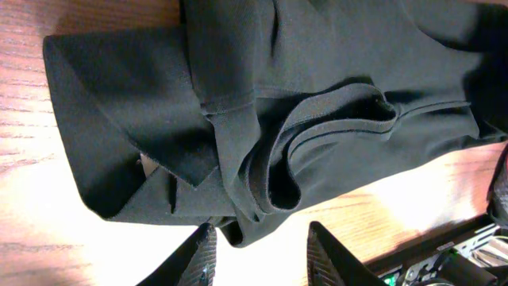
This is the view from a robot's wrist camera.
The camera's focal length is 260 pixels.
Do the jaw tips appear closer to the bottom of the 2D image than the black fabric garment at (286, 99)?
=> Yes.
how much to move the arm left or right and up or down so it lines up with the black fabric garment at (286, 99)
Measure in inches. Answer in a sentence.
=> Move 0.9 inches right and 0.7 inches up to align with the black fabric garment at (286, 99).
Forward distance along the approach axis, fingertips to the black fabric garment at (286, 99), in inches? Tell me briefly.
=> 4.4 inches forward.
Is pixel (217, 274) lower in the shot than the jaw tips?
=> Yes.
